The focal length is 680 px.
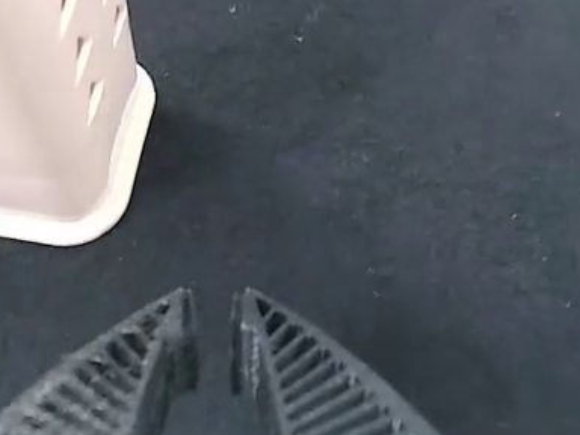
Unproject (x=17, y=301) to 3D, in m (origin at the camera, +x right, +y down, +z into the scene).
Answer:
(-0.078, 0.024, 0.193)

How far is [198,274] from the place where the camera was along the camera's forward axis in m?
0.198

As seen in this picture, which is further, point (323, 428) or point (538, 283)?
point (538, 283)

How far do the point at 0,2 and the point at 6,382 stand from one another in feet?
0.345

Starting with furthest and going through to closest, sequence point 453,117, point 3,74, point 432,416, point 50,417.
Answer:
point 453,117 → point 432,416 → point 3,74 → point 50,417

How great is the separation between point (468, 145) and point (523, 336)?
6.1 centimetres

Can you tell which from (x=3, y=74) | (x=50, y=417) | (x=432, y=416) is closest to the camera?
(x=50, y=417)

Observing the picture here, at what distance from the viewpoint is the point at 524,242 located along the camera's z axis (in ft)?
0.677

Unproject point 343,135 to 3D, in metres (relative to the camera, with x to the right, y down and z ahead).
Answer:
(0.017, -0.026, 0.220)

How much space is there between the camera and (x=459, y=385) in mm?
188

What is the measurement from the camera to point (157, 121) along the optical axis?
0.220m

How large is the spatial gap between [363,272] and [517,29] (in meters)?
0.106

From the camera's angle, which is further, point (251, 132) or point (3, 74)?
point (251, 132)

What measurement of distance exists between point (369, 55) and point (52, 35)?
0.394 ft

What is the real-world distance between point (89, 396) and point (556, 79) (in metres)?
0.192

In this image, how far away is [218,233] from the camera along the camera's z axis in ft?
0.668

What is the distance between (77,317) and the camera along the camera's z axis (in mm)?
191

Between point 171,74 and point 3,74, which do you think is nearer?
point 3,74

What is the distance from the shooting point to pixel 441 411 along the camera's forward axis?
18.5 centimetres

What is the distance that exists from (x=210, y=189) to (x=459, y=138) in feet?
0.264

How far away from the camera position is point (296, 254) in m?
0.202

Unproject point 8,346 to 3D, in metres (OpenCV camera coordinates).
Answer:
(-0.078, 0.036, 0.187)

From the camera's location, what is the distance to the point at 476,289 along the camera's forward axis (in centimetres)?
20.0
